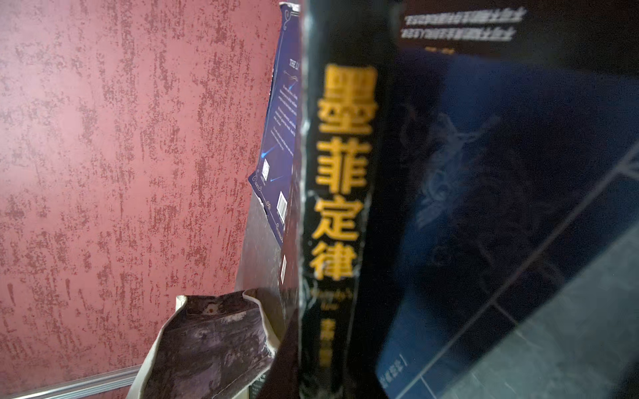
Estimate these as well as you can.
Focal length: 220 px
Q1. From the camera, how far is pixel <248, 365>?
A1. 25.8 cm

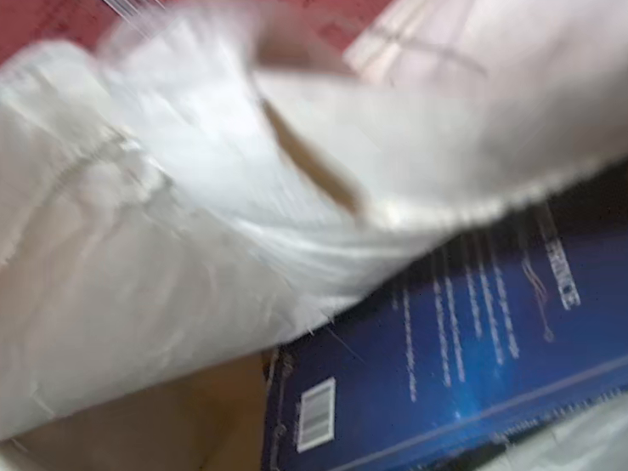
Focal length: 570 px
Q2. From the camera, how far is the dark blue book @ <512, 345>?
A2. 21.4 cm

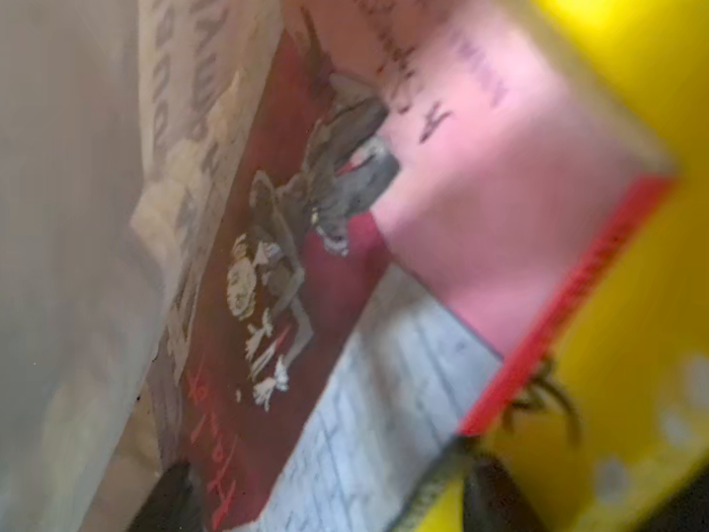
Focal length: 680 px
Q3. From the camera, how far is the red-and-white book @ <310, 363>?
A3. 13.8 cm

